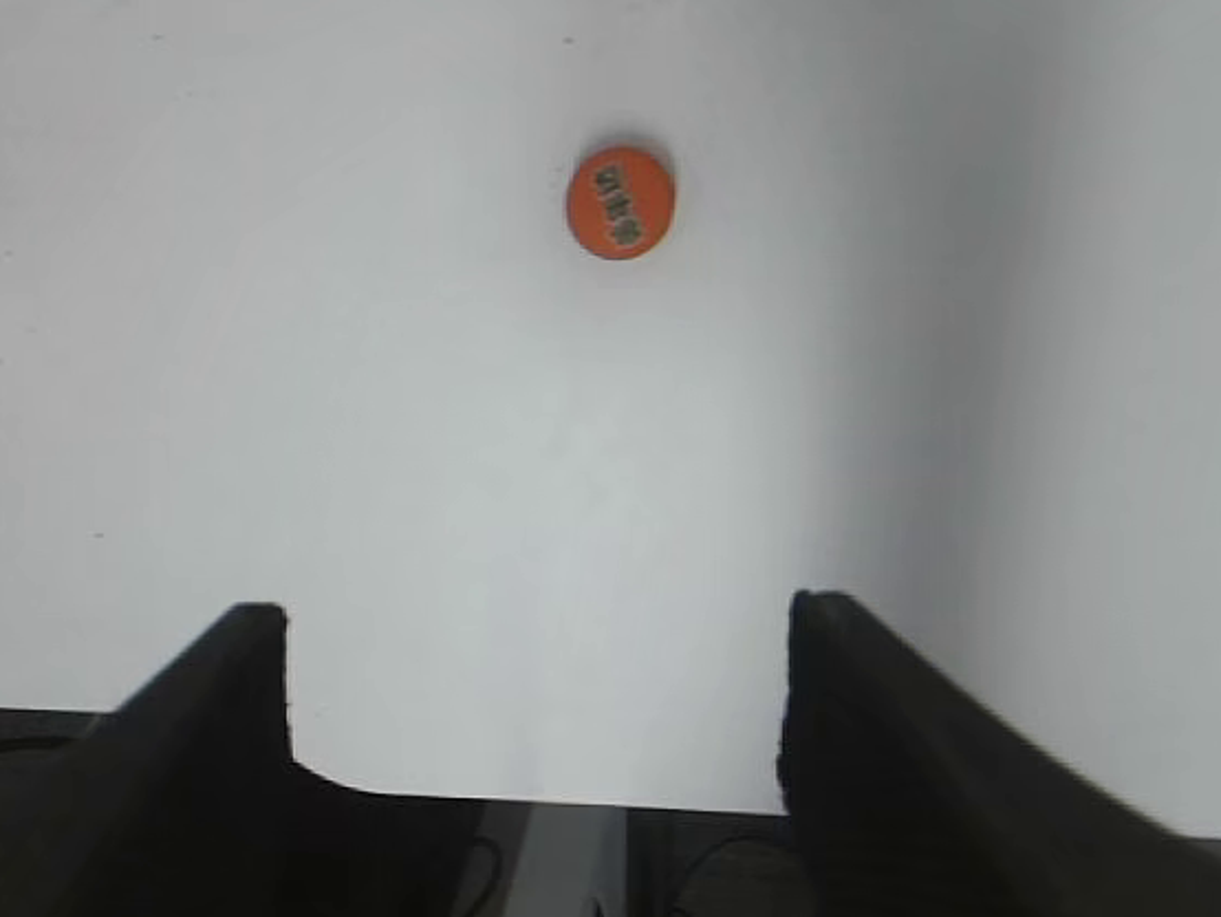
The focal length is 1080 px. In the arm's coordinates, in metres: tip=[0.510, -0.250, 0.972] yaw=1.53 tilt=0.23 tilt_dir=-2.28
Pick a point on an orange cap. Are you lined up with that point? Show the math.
Orange cap: pixel (620, 203)
Spot straight below the gripper: (650, 359)
Offset right in the image ≈ -0.008 m
Offset up in the image ≈ 0.043 m
Image right, in the arm's axes = (cos(yaw), sin(yaw)) = (cos(1.53), sin(1.53)) = (0.041, 0.999)
Image up, in the arm's axes = (-sin(yaw), cos(yaw)) = (-0.999, 0.041)
Move = offset right × image right + offset up × image up = -0.008 × (0.041, 0.999) + 0.043 × (-0.999, 0.041) = (-0.043, -0.006) m
New position = tip + move = (0.510, -0.250) + (-0.043, -0.006) = (0.467, -0.256) m
Distance to move = √((-0.043)² + (-0.006)²) = 0.043 m
Lined up (within 0.02 m)? 0.043 ≥ 0.02, so no
